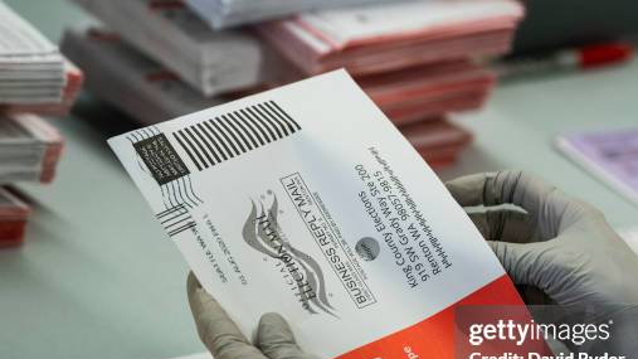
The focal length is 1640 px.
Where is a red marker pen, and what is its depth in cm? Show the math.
Pixel: (568, 59)
Edges: (495, 71), (633, 51)
Apparent size = √((633 − 495)² + (71 − 51)²) = 139 px
True size ≈ 13.1 cm
Depth = focal length × true size / apparent size = 1640 × 13.1 / 139 = 154.6 cm
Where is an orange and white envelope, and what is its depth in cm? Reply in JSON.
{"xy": [336, 256], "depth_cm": 85.7}
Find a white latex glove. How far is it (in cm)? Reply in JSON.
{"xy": [558, 245], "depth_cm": 90.3}
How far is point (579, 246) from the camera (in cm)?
90.6
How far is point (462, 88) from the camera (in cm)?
128.7
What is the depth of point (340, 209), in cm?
86.8
